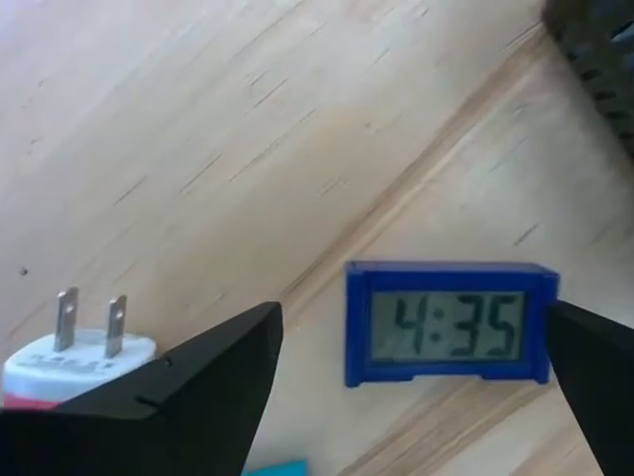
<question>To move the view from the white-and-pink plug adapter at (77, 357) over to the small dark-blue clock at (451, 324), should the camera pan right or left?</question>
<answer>Right</answer>
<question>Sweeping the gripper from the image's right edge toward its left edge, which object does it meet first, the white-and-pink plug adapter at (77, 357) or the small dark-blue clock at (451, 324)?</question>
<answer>The small dark-blue clock</answer>
